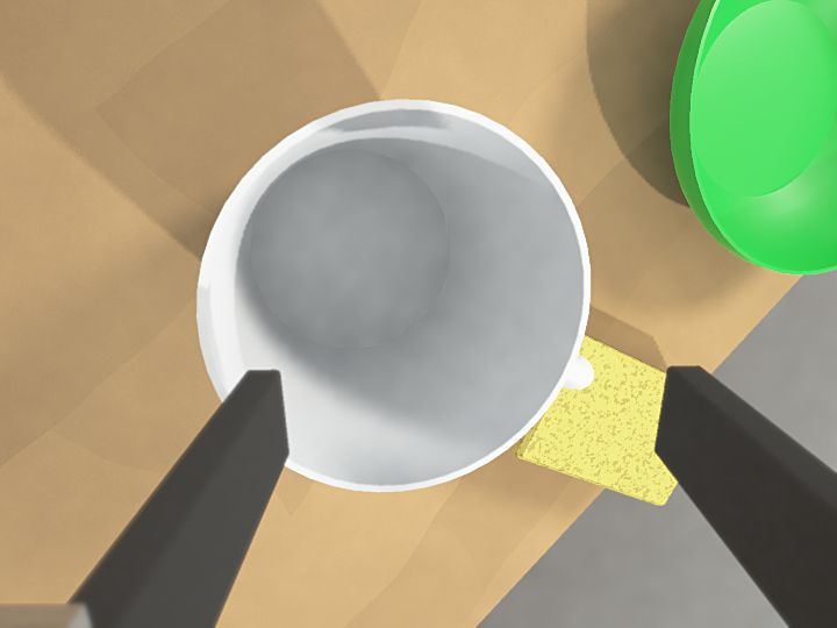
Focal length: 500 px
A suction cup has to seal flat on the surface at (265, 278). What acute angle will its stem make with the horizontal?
90 deg
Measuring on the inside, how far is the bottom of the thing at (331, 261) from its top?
10 centimeters
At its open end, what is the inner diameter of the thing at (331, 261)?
9 centimeters
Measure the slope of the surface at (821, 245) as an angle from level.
58 deg
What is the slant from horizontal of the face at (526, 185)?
90 deg
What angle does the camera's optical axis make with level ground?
68 deg
